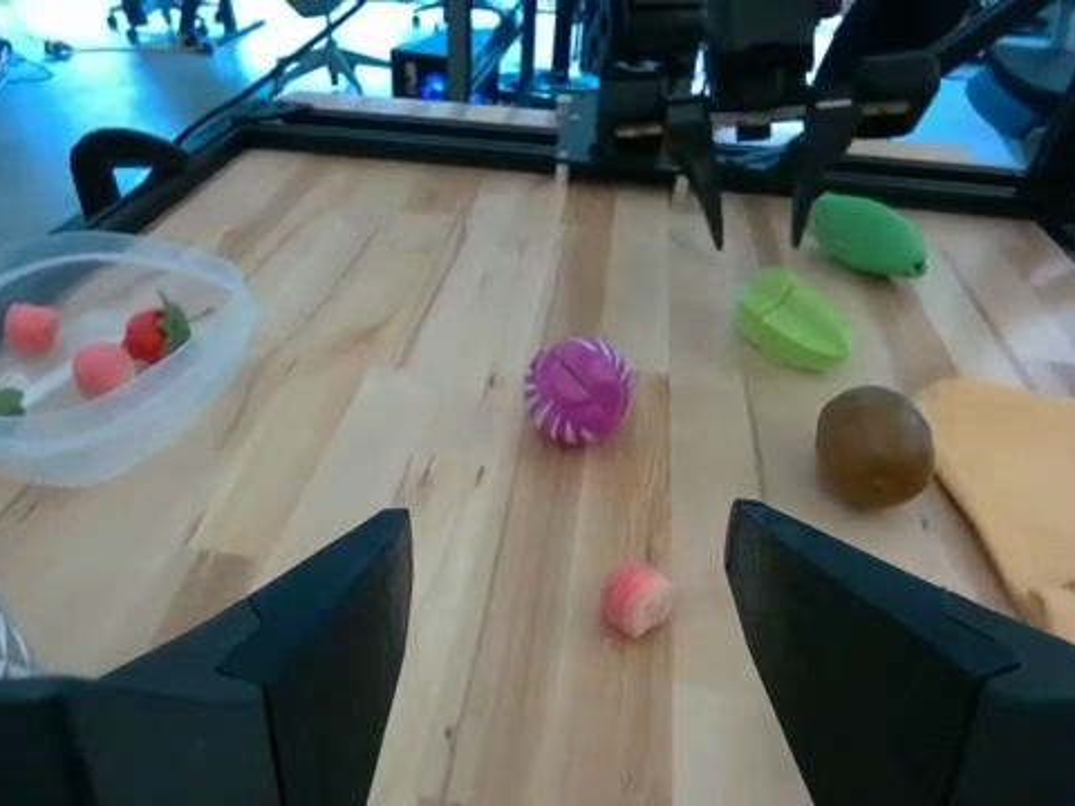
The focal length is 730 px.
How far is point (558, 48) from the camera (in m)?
3.070
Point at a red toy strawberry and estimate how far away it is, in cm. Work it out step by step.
Position in the image: (157, 327)
Opposite edges: (128, 352), (182, 312)
Size in the image = sqrt((182 - 128)^2 + (352 - 312)^2) = 67 px
True size: about 3.6 cm
Distance from the camera = focal length * true size / size in the image = 730 * 3.6 / 67 = 39.2 cm
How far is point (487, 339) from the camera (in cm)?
45.7
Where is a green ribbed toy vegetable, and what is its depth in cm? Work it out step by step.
Position in the image: (867, 236)
Opposite edges: (860, 272), (878, 202)
Size in the image = sqrt((878 - 860)^2 + (272 - 202)^2) = 72 px
True size: about 5.5 cm
Distance from the camera = focal length * true size / size in the image = 730 * 5.5 / 72 = 55.8 cm
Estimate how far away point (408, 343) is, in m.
0.451
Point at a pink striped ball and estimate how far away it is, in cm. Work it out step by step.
Position in the image: (578, 379)
Opposite edges: (525, 391), (630, 391)
Size in the image = 630 - 525 = 105 px
True size: about 5.3 cm
Distance from the camera = focal length * true size / size in the image = 730 * 5.3 / 105 = 36.8 cm
